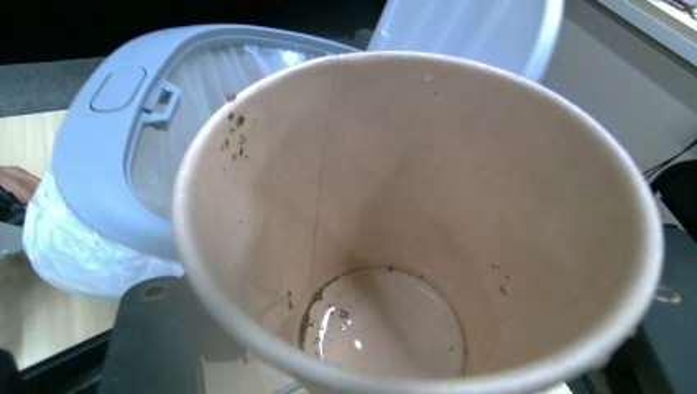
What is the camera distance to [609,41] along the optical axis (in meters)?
1.211

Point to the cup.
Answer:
[395,247]

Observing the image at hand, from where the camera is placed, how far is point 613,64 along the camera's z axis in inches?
47.92

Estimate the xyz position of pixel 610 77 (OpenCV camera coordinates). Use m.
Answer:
(0.918, -0.415, 1.238)

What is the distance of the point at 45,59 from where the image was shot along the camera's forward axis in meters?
1.335

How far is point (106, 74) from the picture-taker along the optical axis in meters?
0.203

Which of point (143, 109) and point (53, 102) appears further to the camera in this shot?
point (53, 102)

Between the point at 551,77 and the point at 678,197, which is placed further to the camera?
the point at 551,77

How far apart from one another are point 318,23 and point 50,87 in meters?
1.101

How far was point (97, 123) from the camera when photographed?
18.0 cm

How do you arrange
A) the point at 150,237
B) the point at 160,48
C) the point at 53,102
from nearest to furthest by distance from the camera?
the point at 150,237
the point at 160,48
the point at 53,102

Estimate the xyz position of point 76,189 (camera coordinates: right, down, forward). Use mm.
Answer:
(-122, -3, 159)

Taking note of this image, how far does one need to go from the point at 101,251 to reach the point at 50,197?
42 millimetres

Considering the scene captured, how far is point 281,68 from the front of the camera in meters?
0.271

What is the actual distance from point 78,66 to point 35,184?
1.435 meters

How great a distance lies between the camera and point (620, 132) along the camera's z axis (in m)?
1.257

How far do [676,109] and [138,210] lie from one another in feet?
4.885

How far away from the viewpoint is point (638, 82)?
1170 mm
